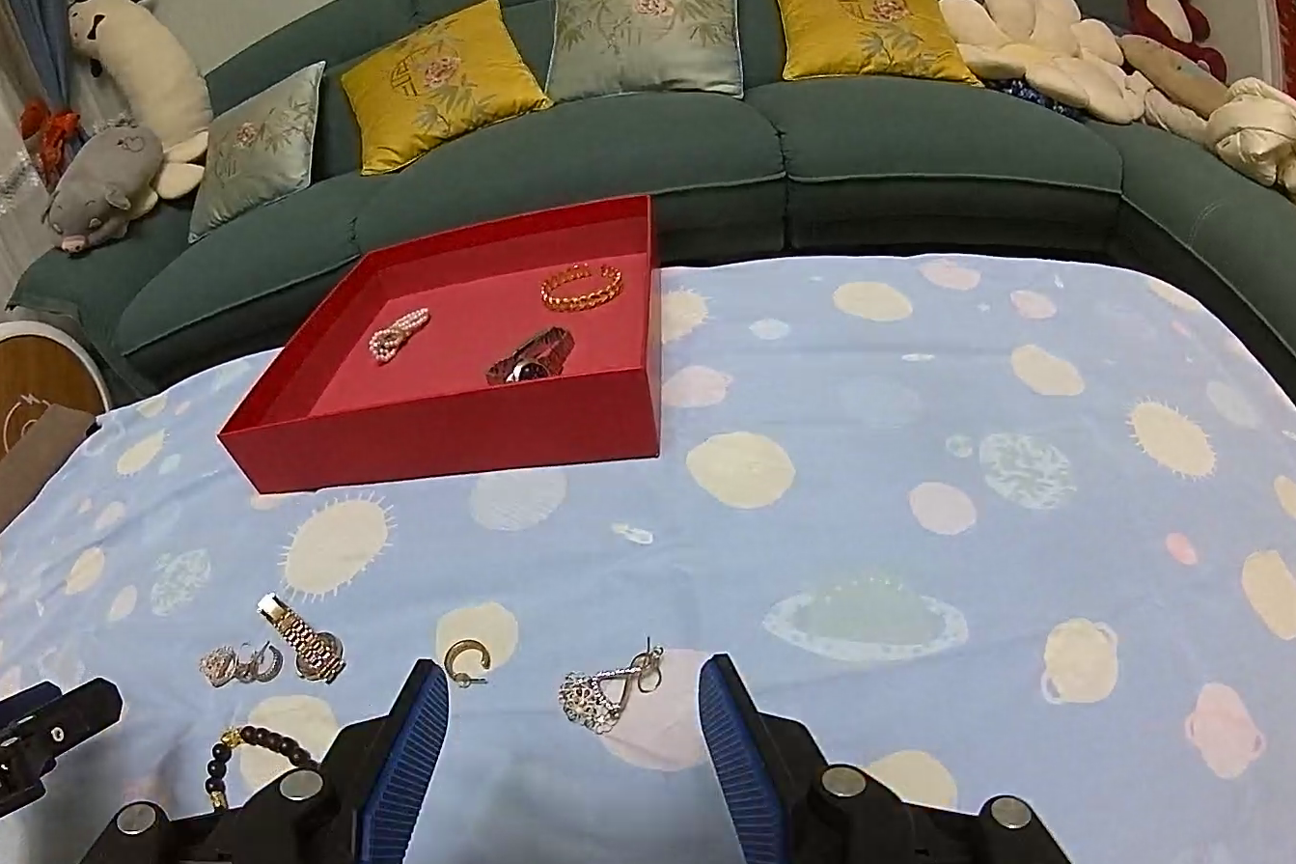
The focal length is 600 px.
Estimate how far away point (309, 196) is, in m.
1.03
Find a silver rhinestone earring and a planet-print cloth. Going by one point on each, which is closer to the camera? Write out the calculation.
Silver rhinestone earring: at (606, 691), depth: about 19.6 cm
Planet-print cloth: at (908, 484), depth: about 22.2 cm
Compare the depths: 19.6 < 22.2
Closer to the camera: silver rhinestone earring
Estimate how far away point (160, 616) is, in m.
0.28
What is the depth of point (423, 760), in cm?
10.1
